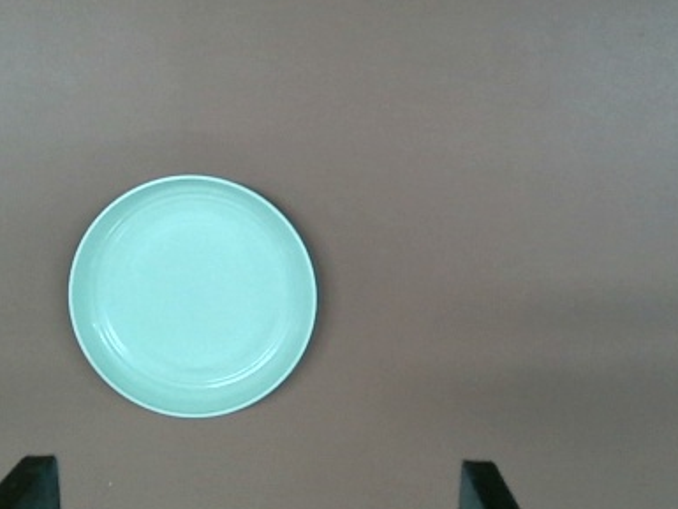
Operator: Tell me the distance from the viewpoint to the surface at (663, 145). Use a full sentence.
Robot: Relative to the camera, the surface at (663, 145) sits at a depth of 571 millimeters.
Operator: Find the depth of the green plate @ (192, 298). Use a full sentence.
Robot: Along the camera's viewing axis, the green plate @ (192, 298) is 566 millimeters out.
Operator: What's the spatial distance between the surface at (663, 145) and the green plate @ (192, 298)? Use a full sentence.
Robot: The actual distance between the surface at (663, 145) and the green plate @ (192, 298) is close to 411 millimeters.
Operator: Estimate the camera's range to the surface at (349, 444). Use a full sentence.
Robot: The estimated depth of the surface at (349, 444) from the camera is 597 millimeters.
